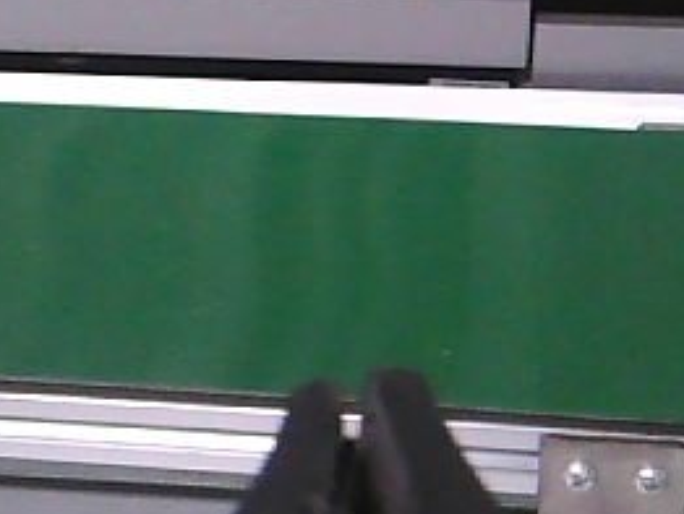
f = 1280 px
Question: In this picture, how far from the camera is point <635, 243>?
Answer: About 35.9cm

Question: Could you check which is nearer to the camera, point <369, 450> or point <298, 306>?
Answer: Point <369, 450>

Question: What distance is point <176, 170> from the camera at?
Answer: About 39.7cm

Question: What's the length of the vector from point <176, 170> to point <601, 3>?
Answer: About 28.1cm

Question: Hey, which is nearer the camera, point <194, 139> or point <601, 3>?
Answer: Point <194, 139>

